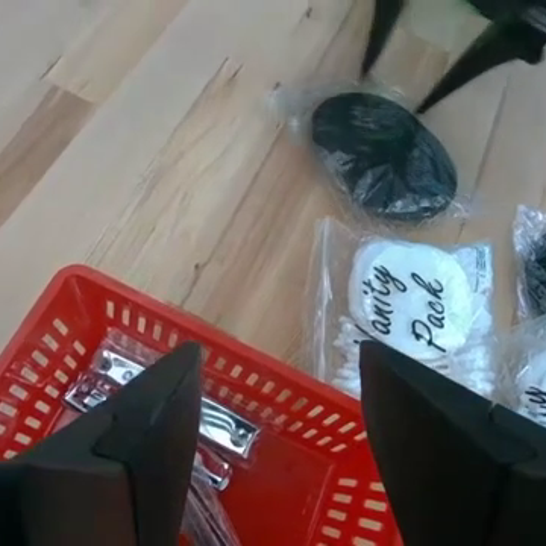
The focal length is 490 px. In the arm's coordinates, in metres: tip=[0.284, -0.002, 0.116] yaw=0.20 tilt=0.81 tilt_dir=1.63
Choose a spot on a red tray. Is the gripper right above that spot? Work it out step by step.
Red tray: pixel (56, 396)
Where the gripper would land: (228, 437)
Error right in the image ≈ -0.074 m
Error up in the image ≈ 0.015 m
Image right, in the arm's axes = (cos(yaw), sin(yaw)) = (cos(0.20), sin(0.20)) = (0.980, 0.199)
Image up, in the arm's axes = (-sin(yaw), cos(yaw)) = (-0.199, 0.980)
Move = error right × image right + error up × image up = -0.074 × (0.980, 0.199) + 0.015 × (-0.199, 0.980) = (-0.076, 0.000) m
Goal = tip + move = (0.284, -0.002) + (-0.076, 0.000) = (0.208, -0.002) m
Length of the move = √((-0.076)² + 0.000²) = 0.076 m
Lined up (within 0.02 m)? 0.076 ≥ 0.02, so no
